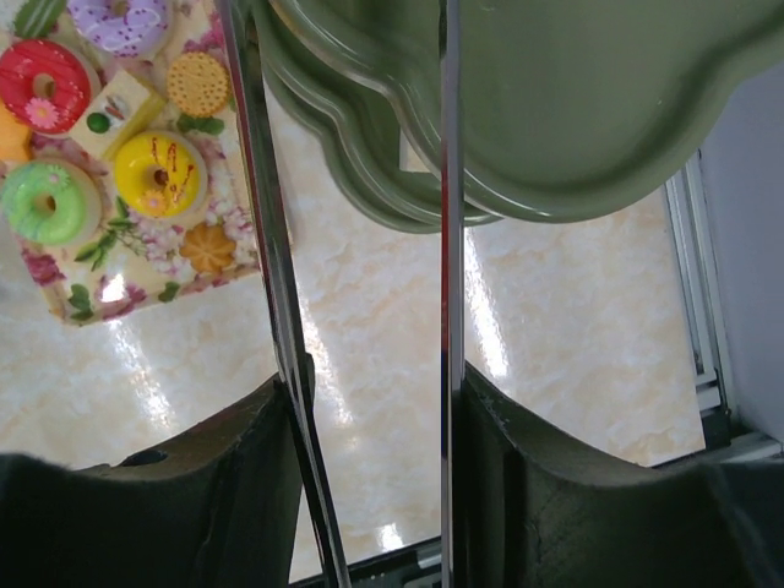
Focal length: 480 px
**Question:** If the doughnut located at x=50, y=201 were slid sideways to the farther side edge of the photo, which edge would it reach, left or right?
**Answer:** Right

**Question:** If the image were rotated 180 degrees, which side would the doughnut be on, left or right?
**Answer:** Right

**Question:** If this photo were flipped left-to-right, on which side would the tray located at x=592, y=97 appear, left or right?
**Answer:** Left

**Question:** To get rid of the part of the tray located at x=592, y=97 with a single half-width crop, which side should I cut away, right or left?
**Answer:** Right

